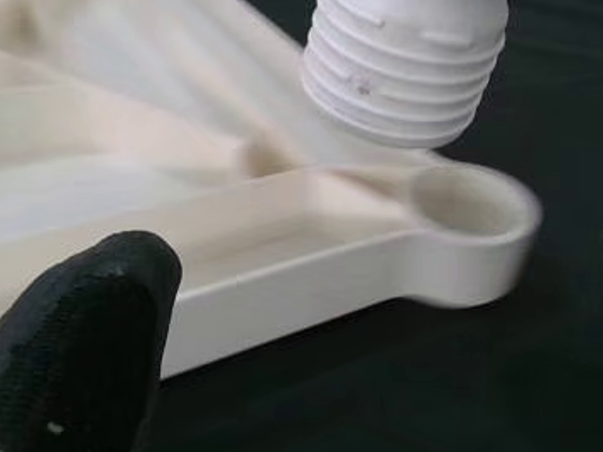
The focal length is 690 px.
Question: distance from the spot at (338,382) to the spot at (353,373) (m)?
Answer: Straight line: 0.007 m.

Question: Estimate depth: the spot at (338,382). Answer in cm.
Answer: I'd say 25.7 cm.

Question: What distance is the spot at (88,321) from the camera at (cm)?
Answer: Around 7.5 cm.

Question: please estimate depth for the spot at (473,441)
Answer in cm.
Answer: Estimated at 24.1 cm.

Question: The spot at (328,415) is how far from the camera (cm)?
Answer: Its depth is about 24.5 cm.

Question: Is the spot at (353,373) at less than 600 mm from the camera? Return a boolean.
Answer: true

